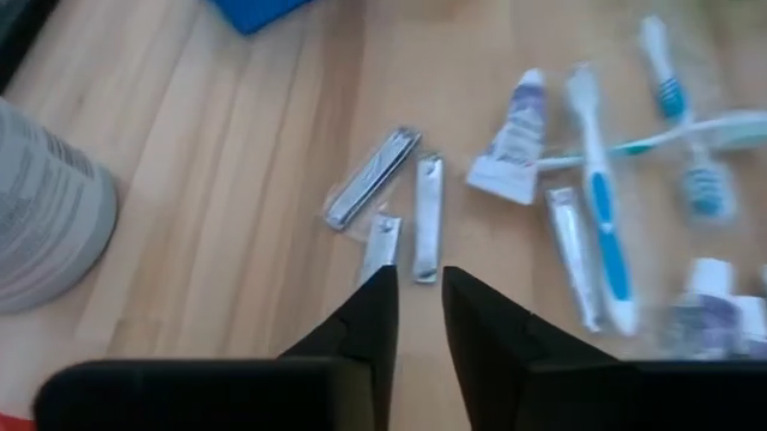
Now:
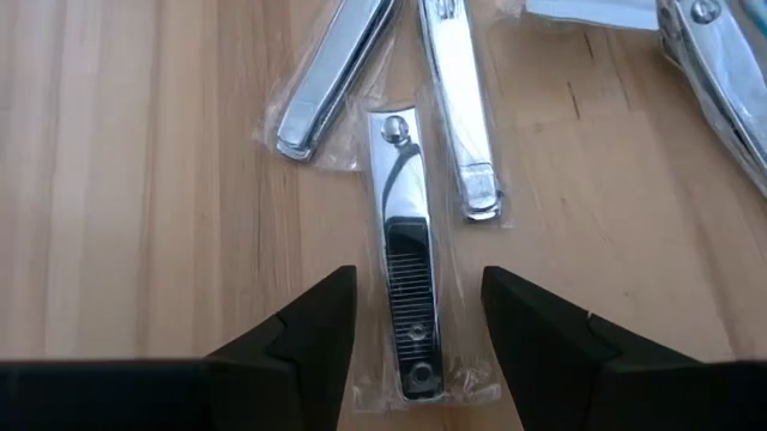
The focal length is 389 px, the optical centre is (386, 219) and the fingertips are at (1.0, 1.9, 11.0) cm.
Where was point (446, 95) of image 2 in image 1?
[419, 214]
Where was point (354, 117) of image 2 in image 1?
[370, 213]
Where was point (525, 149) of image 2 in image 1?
[458, 246]
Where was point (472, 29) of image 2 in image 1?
[443, 182]
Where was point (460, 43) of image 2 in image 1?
[433, 189]
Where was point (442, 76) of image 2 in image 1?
[419, 204]
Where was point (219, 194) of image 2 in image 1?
[291, 239]
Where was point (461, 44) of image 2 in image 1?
[434, 190]
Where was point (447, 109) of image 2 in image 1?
[417, 222]
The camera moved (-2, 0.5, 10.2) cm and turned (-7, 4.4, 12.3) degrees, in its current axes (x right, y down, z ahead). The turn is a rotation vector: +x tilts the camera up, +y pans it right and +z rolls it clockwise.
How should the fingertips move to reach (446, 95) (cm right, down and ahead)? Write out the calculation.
Match in image 1: (419, 214)
Lens distortion: small
Without the rotation = (419, 214) rotated by (7, -4.4, -12.3) degrees = (382, 163)
Parallax in y = 163 - 95 = 68 px
Pixels from centre = 163 - 219 = -56 px
Depth = (focal length * move down - pixels from centre * move ahead) / parallax = (389 * 0.5 - (-56) * 10.2) / 68 = (194.5 - (-571.2)) / 68 = 765.7 / 68 = 11.3 cm
Right of the camera = (x - centre x) * depth / focal length = (446 - 386) * 11.3 / 389 = 1.7 cm
Down from the camera = (y - centre y) * depth / focal length = (95 - 219) * 11.3 / 389 = -3.6 cm
Offset = (right, down, depth) - fingertips = (1.7, -3.6, 11.3) - (1.0, 1.9, 11.0) = (0.7, -5.5, 0.3) cm
If I closed now, would that point be between the fingertips? no
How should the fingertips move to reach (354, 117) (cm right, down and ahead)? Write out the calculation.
Match in image 1: (370, 213)
Lens distortion: small
Without the rotation = (370, 213) rotated by (7, -4.4, -12.3) degrees = (334, 172)
Parallax in y = 172 - 117 = 55 px
Pixels from centre = 172 - 219 = -47 px
Depth = (focal length * move down - pixels from centre * move ahead) / parallax = (389 * 0.5 - (-47) * 10.2) / 55 = (194.5 - (-479.4)) / 55 = 673.9 / 55 = 12.3 cm
Right of the camera = (x - centre x) * depth / focal length = (354 - 386) * 12.3 / 389 = -1.0 cm
Down from the camera = (y - centre y) * depth / focal length = (117 - 219) * 12.3 / 389 = -3.2 cm
Offset = (right, down, depth) - fingertips = (-1.0, -3.2, 12.3) - (1.0, 1.9, 11.0) = (-2.0, -5.1, 1.3) cm
If I closed now, would that point be between the fingertips? no
